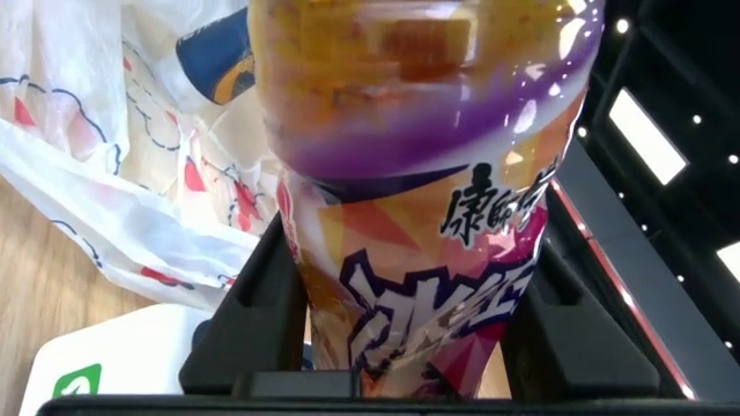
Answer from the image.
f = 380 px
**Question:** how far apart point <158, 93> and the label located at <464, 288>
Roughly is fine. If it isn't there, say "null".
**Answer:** 12 inches

